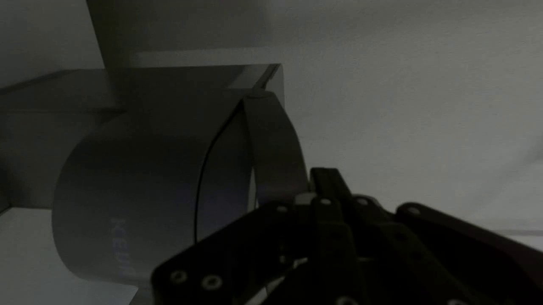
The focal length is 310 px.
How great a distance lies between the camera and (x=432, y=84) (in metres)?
0.63

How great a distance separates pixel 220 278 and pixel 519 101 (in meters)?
0.75

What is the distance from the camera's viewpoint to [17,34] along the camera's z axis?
354mm

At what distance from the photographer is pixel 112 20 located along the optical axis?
68.1 cm

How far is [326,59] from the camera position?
0.64 m

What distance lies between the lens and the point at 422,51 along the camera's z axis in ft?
1.97

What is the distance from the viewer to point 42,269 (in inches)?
15.84

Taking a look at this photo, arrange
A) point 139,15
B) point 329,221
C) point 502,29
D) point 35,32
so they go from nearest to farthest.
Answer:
point 329,221 → point 35,32 → point 502,29 → point 139,15

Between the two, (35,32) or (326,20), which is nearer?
(35,32)

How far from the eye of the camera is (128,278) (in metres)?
0.19

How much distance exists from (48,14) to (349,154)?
0.60 metres

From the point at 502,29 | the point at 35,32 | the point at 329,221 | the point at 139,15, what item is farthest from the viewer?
the point at 139,15

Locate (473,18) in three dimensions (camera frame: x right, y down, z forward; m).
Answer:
(0.363, -0.247, 0.562)

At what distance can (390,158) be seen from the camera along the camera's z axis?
0.71 metres

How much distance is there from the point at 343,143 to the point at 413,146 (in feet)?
0.50

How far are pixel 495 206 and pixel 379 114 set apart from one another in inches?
14.60

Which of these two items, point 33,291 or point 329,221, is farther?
point 33,291

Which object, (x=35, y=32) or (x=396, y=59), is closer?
(x=35, y=32)

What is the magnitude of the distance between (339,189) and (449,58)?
587 mm

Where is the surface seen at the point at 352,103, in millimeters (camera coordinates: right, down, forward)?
(172, -109, 670)

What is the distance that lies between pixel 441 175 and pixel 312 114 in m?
0.33

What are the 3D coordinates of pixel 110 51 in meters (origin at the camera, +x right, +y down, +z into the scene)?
(-0.371, -0.237, 0.712)

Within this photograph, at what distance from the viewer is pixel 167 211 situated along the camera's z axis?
173mm
